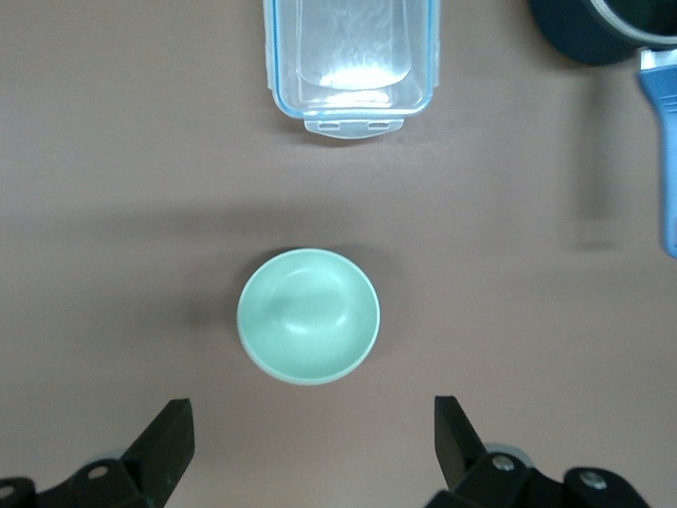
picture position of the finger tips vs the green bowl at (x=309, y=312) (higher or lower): lower
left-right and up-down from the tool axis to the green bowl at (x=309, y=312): 20 mm to the left, then 30 mm down
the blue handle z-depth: 324 mm
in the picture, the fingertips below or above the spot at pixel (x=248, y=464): above
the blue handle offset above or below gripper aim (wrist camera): 179 mm up
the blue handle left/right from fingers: 267 mm to the right
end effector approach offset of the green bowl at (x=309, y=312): 261 mm
